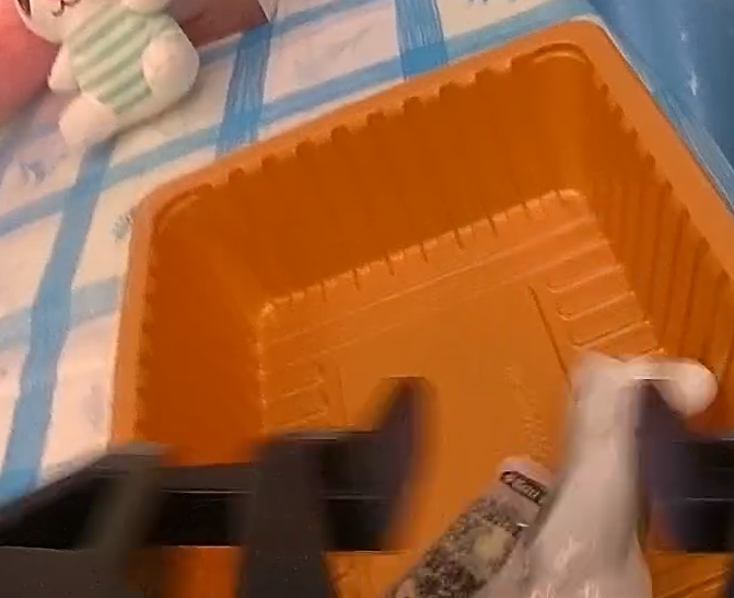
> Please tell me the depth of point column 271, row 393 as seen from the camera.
35 centimetres
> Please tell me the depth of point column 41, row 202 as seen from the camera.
55 centimetres
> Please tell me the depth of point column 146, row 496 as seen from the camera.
9 centimetres
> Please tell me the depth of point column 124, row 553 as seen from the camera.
7 centimetres
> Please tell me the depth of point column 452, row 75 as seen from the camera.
34 centimetres
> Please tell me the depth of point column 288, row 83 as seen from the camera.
51 centimetres
